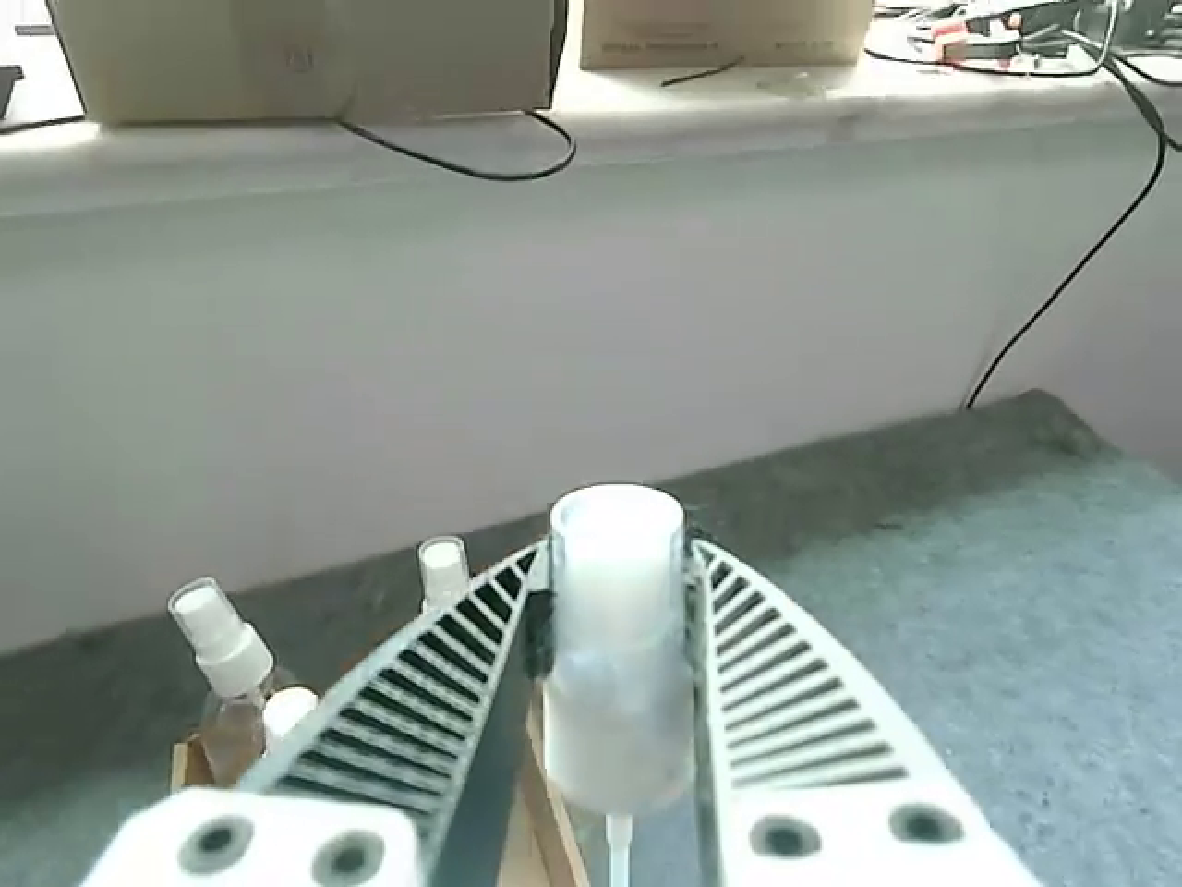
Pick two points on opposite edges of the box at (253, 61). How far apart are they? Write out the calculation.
Actual size ≈ 18.2 cm
Endpoints: (69, 61), (554, 61)
Apparent size = 554 - 69 = 485 px
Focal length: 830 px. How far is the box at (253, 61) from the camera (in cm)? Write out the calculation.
Distance from the camera = focal length × actual size / apparent size = 830 × 18.2 / 485 = 31.1 cm
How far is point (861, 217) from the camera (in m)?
0.540
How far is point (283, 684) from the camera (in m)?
0.334
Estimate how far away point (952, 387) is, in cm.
68.2
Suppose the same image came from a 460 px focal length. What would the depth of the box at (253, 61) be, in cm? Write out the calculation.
Distance from the camera = focal length × actual size / apparent size = 460 × 18.2 / 485 = 17.3 cm
